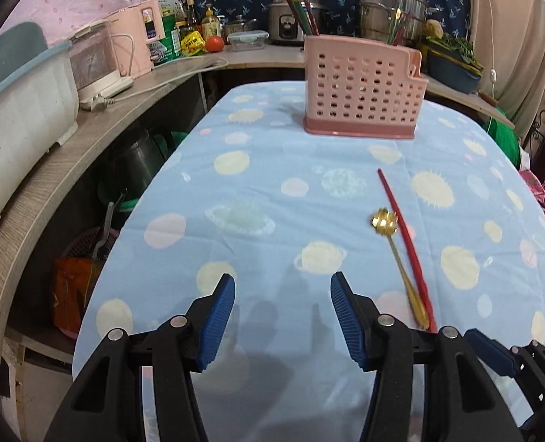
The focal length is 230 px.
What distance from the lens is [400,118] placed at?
0.923 feet

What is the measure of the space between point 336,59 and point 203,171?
8.80 inches

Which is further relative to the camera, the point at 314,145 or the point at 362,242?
the point at 314,145

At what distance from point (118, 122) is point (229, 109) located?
212mm

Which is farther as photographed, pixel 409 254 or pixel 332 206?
pixel 332 206

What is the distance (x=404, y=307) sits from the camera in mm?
153

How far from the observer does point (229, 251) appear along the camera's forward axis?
19.9cm

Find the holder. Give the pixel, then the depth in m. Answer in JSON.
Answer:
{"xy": [362, 92], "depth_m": 0.256}

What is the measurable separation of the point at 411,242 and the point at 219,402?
215 mm

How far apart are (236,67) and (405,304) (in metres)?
0.669

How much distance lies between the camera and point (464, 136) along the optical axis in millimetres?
327

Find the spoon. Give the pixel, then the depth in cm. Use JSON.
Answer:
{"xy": [400, 262], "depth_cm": 17.9}

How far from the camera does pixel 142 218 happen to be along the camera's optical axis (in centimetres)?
23.0

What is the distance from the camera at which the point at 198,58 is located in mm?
526

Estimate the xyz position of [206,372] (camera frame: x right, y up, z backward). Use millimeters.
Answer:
(-49, -110, -133)

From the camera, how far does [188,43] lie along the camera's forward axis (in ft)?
2.269

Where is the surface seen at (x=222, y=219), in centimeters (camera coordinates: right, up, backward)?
(-4.9, 0.1, -22.2)

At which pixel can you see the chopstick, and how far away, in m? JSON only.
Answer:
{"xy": [407, 244], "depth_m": 0.189}

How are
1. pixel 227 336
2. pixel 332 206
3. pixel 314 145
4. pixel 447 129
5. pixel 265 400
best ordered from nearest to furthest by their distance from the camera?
pixel 265 400
pixel 227 336
pixel 332 206
pixel 314 145
pixel 447 129

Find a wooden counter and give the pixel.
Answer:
[77,140]

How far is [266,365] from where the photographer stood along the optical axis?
13.7 cm

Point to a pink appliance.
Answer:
(136, 40)

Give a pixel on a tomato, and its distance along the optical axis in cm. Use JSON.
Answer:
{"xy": [215, 43], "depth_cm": 66.2}
